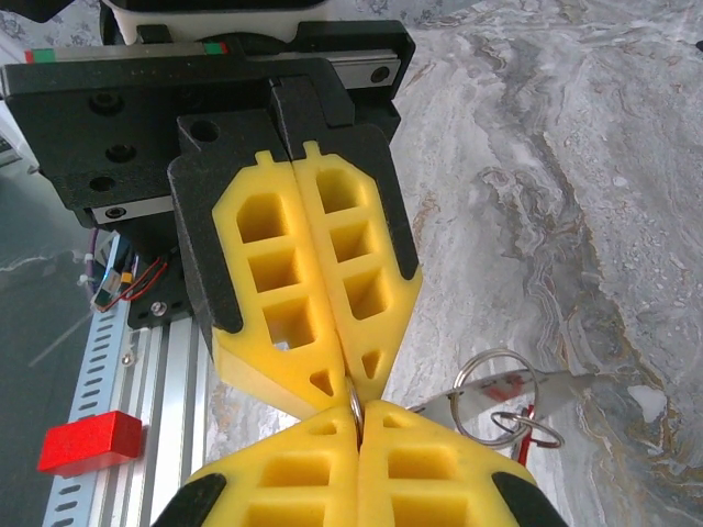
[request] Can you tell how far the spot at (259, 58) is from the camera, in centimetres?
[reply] ~10.3 centimetres
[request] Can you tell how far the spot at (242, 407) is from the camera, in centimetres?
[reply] ~32.2 centimetres
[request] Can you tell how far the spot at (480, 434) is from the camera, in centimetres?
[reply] ~26.7 centimetres
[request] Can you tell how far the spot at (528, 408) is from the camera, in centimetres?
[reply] ~26.6 centimetres
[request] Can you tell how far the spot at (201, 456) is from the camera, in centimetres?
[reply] ~30.8 centimetres
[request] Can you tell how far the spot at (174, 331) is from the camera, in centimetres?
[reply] ~38.4 centimetres
